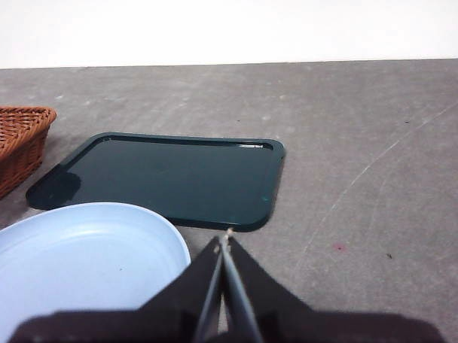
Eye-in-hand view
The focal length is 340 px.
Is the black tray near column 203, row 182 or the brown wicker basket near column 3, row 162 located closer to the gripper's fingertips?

the black tray

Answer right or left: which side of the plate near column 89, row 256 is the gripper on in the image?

right

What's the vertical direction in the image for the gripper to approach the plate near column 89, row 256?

down

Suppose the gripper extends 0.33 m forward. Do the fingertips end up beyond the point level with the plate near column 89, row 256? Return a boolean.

true

